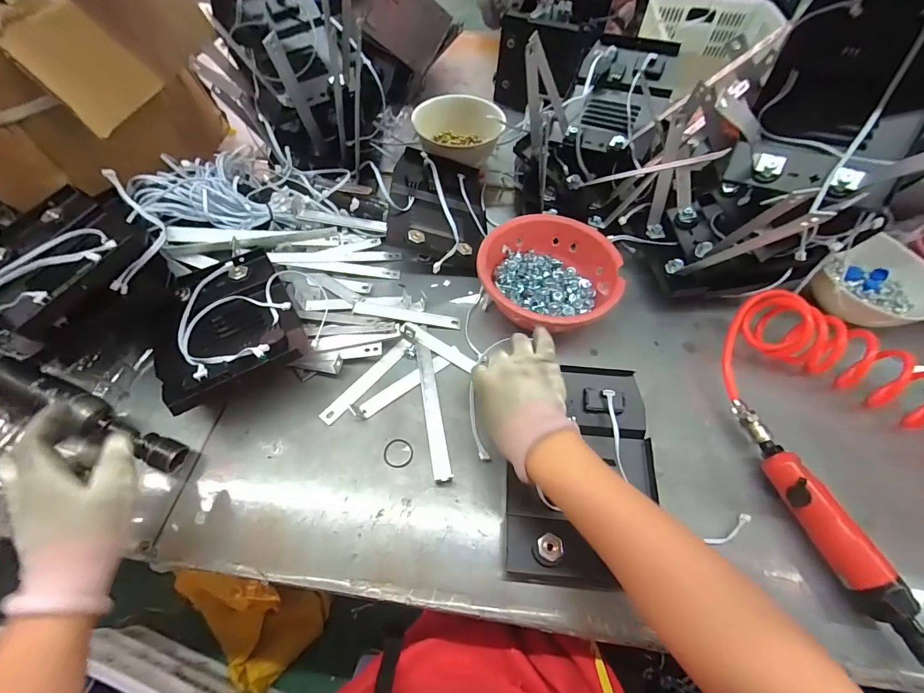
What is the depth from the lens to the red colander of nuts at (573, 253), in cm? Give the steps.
Edge pixels: (478, 277), (623, 277)
Physical size across the line of sight: about 18.8 cm
Size in pixels = 623 - 478 = 145 px
Focal length: about 400 px
Distance from the camera = focal length * physical size / size in pixels = 400 * 18.8 / 145 = 51.9 cm
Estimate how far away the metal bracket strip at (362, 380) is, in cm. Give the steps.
Edge pixels: (323, 422), (408, 341)
Physical size across the line of sight: about 13.9 cm
Size in pixels = sqrt((408 - 323)^2 + (422 - 341)^2) = 117 px
Distance from the camera = focal length * physical size / size in pixels = 400 * 13.9 / 117 = 47.5 cm
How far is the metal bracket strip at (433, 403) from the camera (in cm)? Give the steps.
Edge pixels: (421, 344), (444, 482)
Physical size across the line of sight: about 16.2 cm
Size in pixels = sqrt((444 - 421)^2 + (482 - 344)^2) = 140 px
Distance from the camera = focal length * physical size / size in pixels = 400 * 16.2 / 140 = 46.3 cm
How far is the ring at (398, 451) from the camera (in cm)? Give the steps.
Edge pixels: (382, 453), (413, 453)
Physical size across the line of sight: about 3.3 cm
Size in pixels = 413 - 382 = 31 px
Distance from the camera = focal length * physical size / size in pixels = 400 * 3.3 / 31 = 42.6 cm
